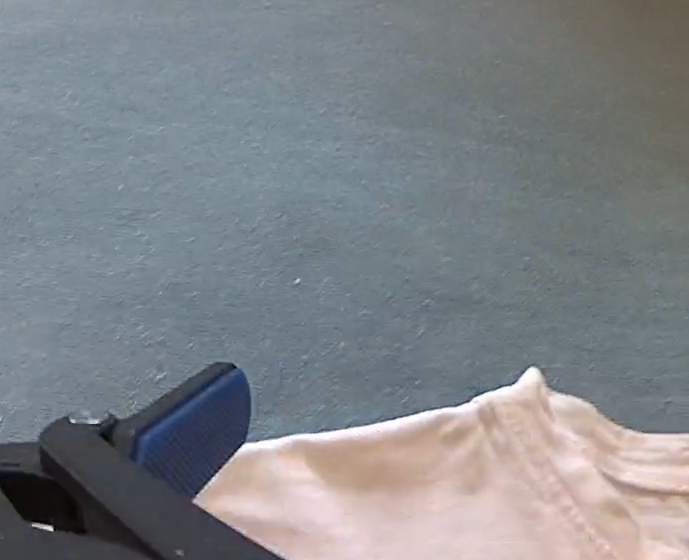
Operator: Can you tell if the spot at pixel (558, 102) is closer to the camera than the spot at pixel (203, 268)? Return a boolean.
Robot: False
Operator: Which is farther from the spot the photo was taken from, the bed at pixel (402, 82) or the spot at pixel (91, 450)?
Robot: The bed at pixel (402, 82)
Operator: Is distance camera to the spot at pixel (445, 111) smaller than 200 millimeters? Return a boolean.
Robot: False
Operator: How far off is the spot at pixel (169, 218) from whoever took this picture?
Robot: 266 millimeters
